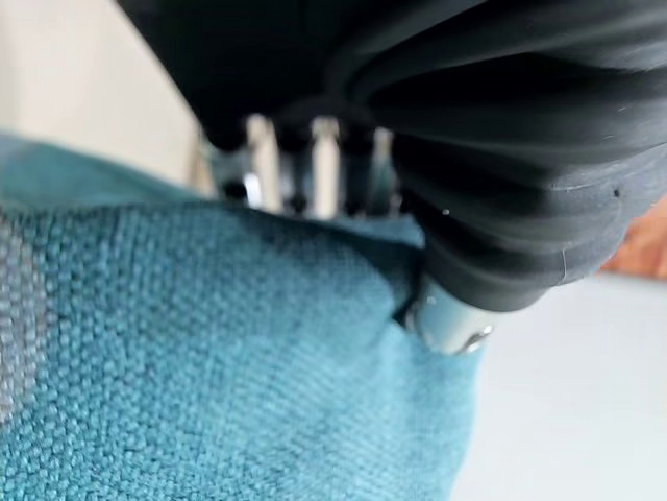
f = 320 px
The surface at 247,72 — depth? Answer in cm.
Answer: 7.4 centimeters
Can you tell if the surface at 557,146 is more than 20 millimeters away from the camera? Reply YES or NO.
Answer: YES
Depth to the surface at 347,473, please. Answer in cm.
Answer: 9.4 centimeters
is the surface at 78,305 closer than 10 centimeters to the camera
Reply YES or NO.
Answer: YES
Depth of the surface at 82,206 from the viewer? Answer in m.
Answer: 0.072 meters
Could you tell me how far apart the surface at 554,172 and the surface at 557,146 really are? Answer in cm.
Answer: 0.7 centimeters
